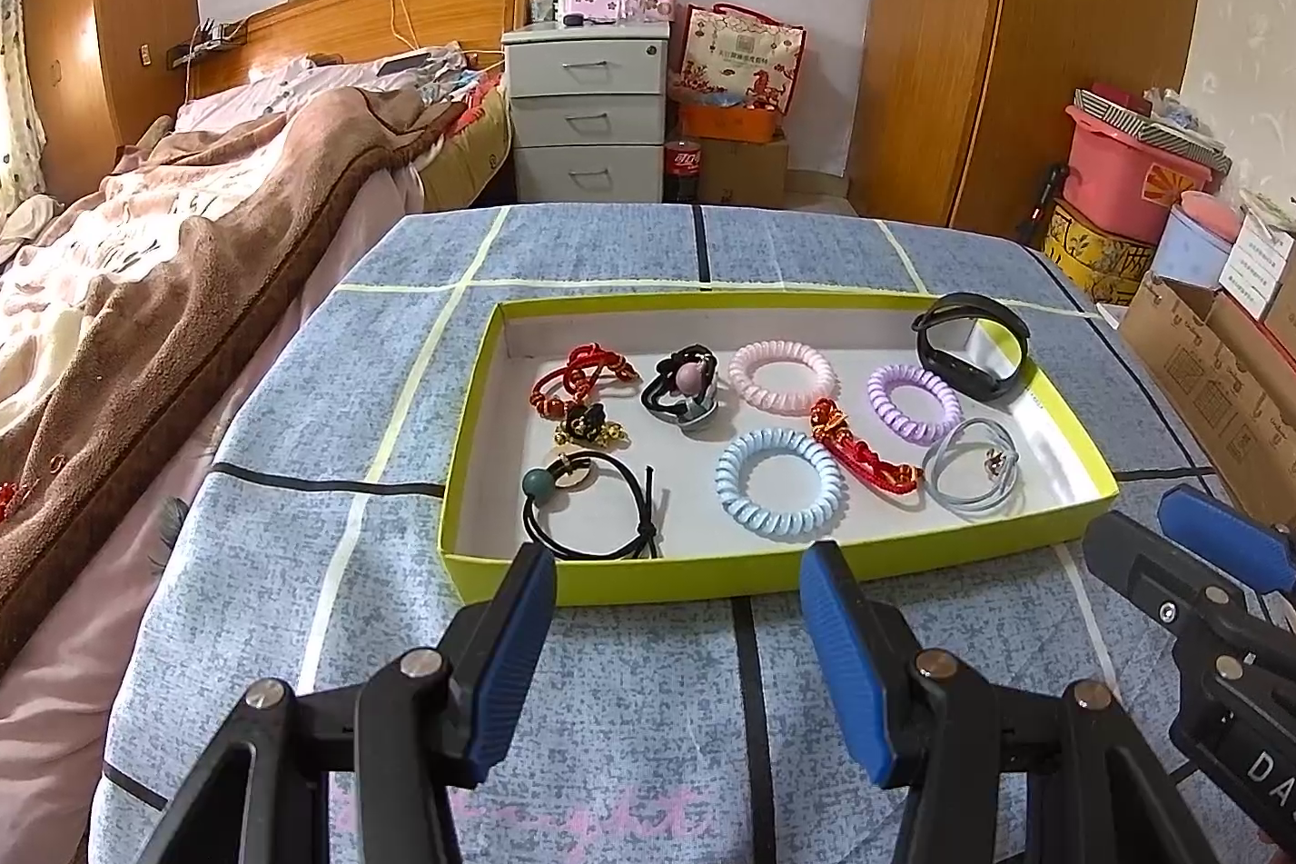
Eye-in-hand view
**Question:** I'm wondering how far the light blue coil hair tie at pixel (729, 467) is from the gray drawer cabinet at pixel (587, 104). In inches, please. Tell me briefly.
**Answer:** Just about 49.2 in.

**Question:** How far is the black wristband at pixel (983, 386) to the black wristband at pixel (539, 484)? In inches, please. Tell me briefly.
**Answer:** Around 9.1 in.

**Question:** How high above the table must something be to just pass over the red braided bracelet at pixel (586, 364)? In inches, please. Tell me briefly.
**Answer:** Its top is 0.8 in up.

